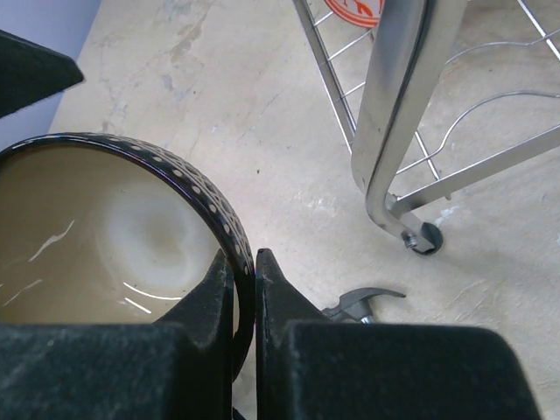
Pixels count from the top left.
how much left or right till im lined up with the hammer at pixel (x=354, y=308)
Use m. right 0.080
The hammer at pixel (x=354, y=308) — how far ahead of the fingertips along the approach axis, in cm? 4.2
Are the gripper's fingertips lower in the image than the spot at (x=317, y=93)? yes
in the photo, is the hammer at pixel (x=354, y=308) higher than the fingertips no
